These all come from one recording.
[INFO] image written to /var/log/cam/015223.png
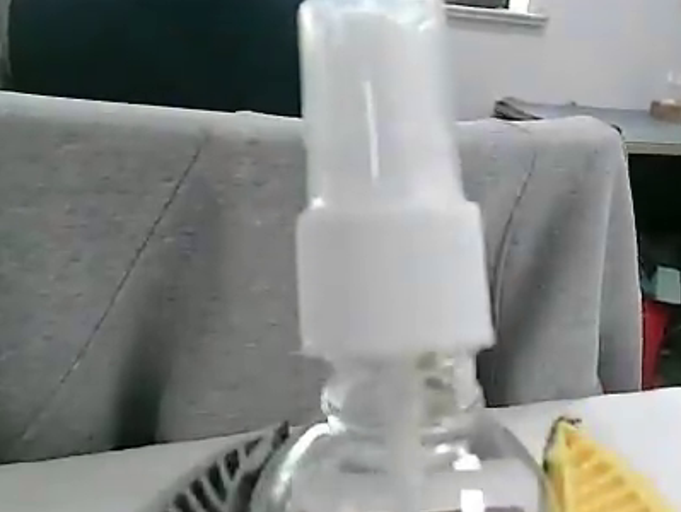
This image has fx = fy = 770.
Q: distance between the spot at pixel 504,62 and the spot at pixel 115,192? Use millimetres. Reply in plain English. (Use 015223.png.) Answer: 2467 mm
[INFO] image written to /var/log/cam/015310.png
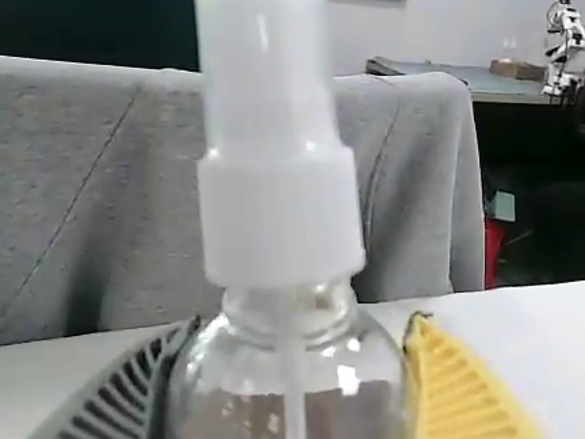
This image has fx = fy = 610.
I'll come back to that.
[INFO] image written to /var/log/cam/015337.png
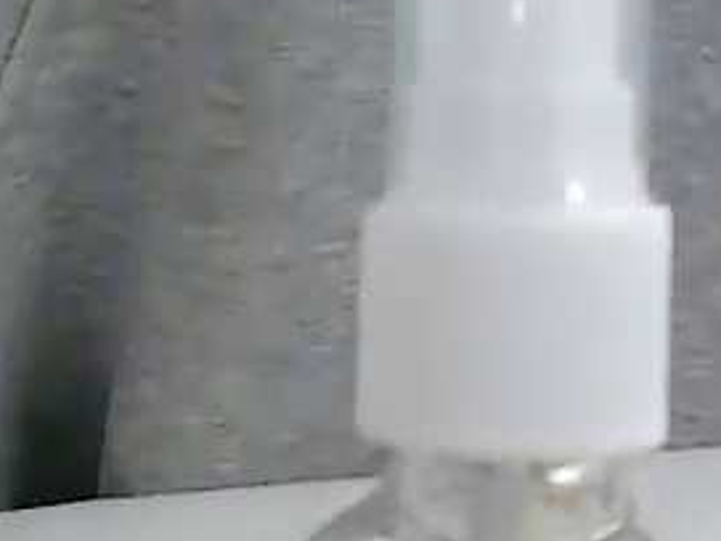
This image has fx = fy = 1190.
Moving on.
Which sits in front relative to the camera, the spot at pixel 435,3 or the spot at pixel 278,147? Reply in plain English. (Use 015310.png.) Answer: The spot at pixel 278,147, by the look of it.
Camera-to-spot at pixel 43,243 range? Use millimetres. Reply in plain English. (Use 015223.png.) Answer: I'd estimate 428 mm.
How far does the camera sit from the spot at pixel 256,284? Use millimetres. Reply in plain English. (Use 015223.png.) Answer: Maybe 465 mm.
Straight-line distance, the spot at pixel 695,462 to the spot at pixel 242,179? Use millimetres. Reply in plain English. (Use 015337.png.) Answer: It's about 172 mm.
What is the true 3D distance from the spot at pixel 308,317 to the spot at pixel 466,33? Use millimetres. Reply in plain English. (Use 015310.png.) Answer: approx 2964 mm
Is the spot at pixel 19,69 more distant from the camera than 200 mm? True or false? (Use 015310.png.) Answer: True
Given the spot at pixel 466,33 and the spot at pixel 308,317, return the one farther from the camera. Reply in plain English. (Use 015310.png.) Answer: Looks like the spot at pixel 466,33.
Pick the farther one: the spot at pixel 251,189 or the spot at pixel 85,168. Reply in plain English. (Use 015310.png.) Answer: My answer is the spot at pixel 85,168.
